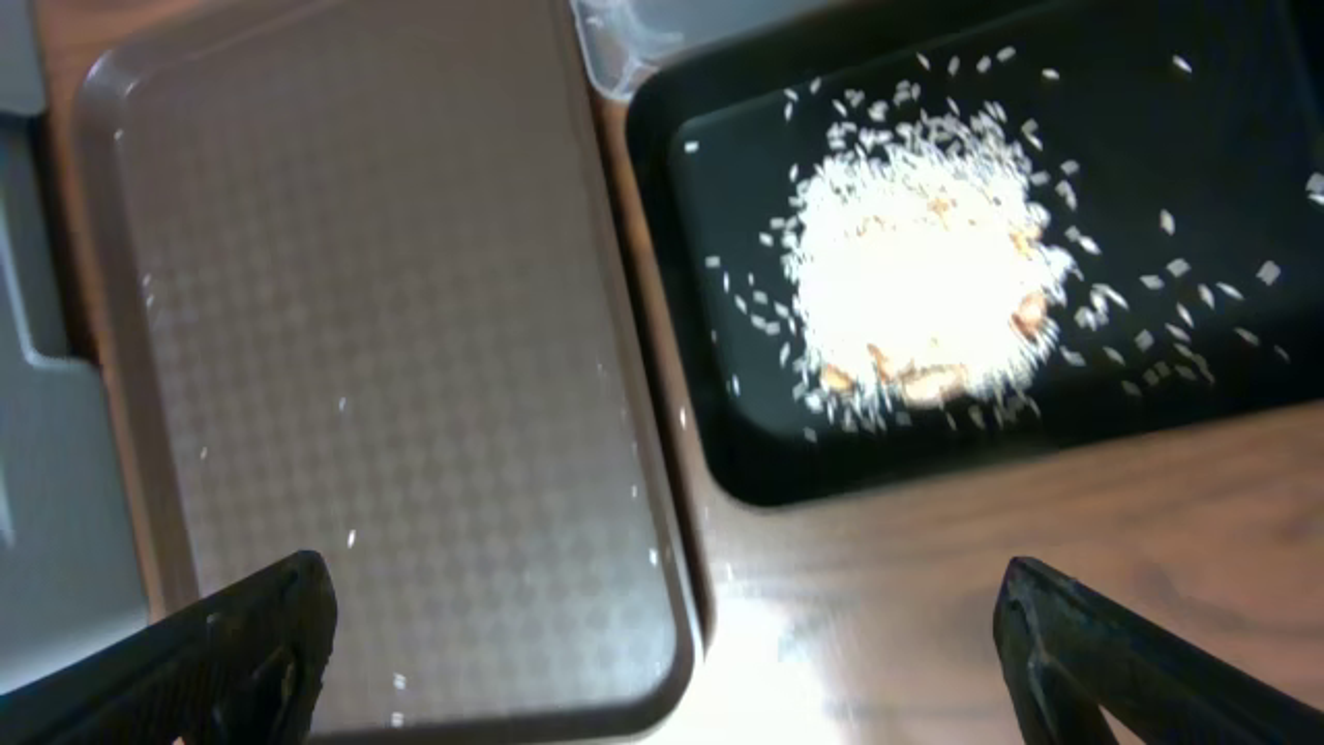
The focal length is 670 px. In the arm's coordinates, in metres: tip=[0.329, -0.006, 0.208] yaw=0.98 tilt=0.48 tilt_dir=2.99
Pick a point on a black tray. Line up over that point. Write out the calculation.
Black tray: pixel (1196, 143)
Where the gripper would land: (763, 449)
Gap right in the picture ≈ 0.171 m
Gap up in the picture ≈ 0.127 m
Picture right, in the arm's axes = (cos(yaw), sin(yaw)) = (cos(0.98), sin(0.98)) = (0.557, 0.830)
Picture up, in the arm's axes = (-sin(yaw), cos(yaw)) = (-0.830, 0.557)
Move = gap right × picture right + gap up × picture up = 0.171 × (0.557, 0.830) + 0.127 × (-0.830, 0.557) = (-0.010, 0.213) m
New position = tip + move = (0.329, -0.006) + (-0.010, 0.213) = (0.319, 0.207) m
Length of the move = √((-0.010)² + 0.213²) = 0.213 m
Lined up before moving (within 0.02 m)? 0.213 ≥ 0.02, so no
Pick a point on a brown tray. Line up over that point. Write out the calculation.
Brown tray: pixel (379, 381)
Where the gripper would land: (763, 449)
Gap right in the picture ≈ -0.199 m
Gap up in the picture ≈ 0.031 m
Picture right, in the arm's axes = (cos(yaw), sin(yaw)) = (cos(0.98), sin(0.98)) = (0.557, 0.830)
Picture up, in the arm's axes = (-sin(yaw), cos(yaw)) = (-0.830, 0.557)
Move = gap right × picture right + gap up × picture up = -0.199 × (0.557, 0.830) + 0.031 × (-0.830, 0.557) = (-0.137, -0.148) m
New position = tip + move = (0.329, -0.006) + (-0.137, -0.148) = (0.192, -0.154) m
Length of the move = √((-0.137)² + (-0.148)²) = 0.202 m
Lined up before moving (within 0.02 m)? 0.202 ≥ 0.02, so no
